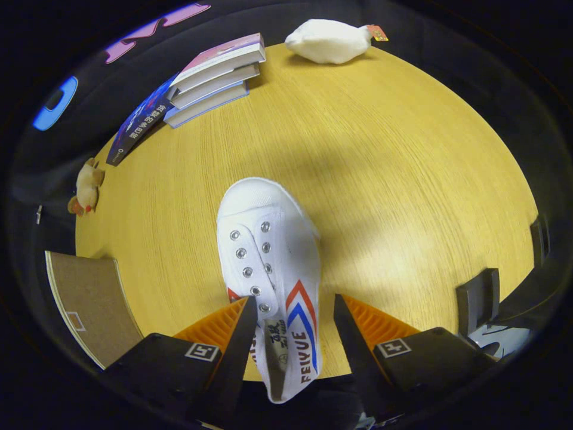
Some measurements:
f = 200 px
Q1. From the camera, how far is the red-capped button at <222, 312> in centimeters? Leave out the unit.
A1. No red-capped button visible

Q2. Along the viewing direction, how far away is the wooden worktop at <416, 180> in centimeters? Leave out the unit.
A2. 17.0

